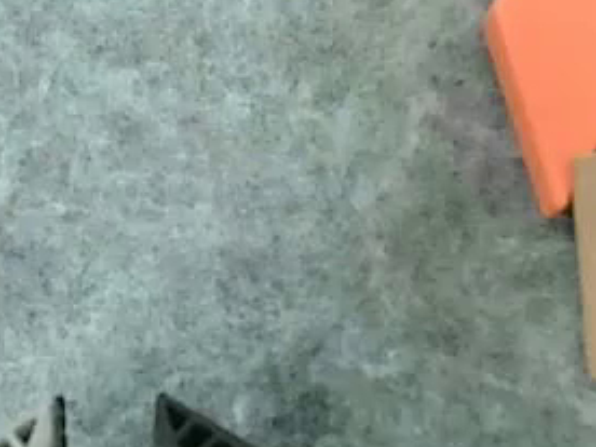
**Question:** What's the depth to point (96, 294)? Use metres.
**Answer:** 0.169 metres.

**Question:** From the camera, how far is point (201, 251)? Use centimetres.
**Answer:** 17.3 centimetres.

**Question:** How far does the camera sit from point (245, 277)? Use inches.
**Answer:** 6.8 inches.

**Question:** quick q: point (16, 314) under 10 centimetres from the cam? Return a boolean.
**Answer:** False

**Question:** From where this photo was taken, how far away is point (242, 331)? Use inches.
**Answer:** 6.7 inches.

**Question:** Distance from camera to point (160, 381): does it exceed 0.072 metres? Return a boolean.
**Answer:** True

